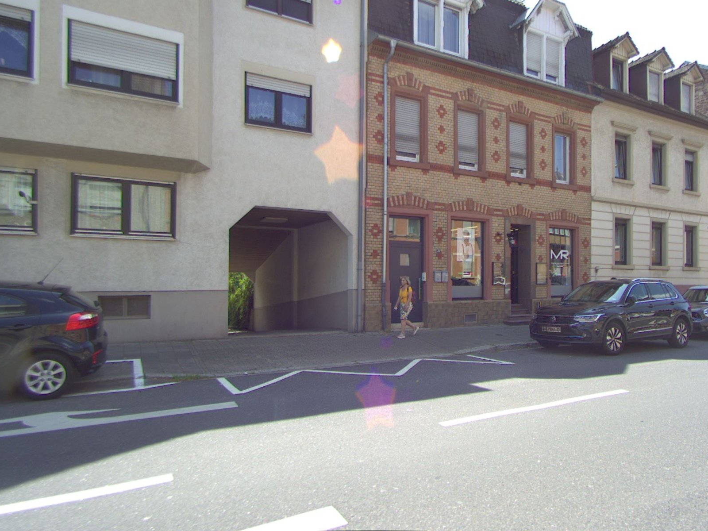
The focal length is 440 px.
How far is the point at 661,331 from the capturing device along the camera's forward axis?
9834mm

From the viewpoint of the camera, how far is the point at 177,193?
397 inches

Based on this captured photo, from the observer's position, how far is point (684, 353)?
936cm

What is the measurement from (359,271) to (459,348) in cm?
346

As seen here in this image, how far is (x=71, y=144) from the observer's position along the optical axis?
873 centimetres

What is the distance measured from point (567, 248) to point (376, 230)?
8.31 meters

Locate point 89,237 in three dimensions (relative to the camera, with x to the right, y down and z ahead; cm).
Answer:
(-551, -55, 939)

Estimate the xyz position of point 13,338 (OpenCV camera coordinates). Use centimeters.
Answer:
(-420, 87, 560)

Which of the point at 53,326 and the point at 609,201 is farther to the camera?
the point at 609,201

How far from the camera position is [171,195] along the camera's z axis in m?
10.1

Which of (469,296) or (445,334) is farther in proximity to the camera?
(469,296)

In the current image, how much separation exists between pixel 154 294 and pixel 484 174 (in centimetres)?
1000

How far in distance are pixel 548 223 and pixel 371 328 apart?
7.79 metres

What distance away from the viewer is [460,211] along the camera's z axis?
13394 mm

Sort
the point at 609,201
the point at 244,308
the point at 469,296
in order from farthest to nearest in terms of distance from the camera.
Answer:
the point at 244,308, the point at 609,201, the point at 469,296

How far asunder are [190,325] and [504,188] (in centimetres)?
1032

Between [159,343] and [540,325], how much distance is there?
8388 mm

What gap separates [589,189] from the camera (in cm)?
1597

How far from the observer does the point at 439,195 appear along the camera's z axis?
13052 mm

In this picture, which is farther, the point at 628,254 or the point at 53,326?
the point at 628,254

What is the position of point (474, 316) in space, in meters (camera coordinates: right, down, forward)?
(3.81, 1.55, 13.50)

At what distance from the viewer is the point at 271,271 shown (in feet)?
63.5

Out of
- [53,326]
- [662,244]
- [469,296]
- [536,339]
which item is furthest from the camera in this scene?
[662,244]
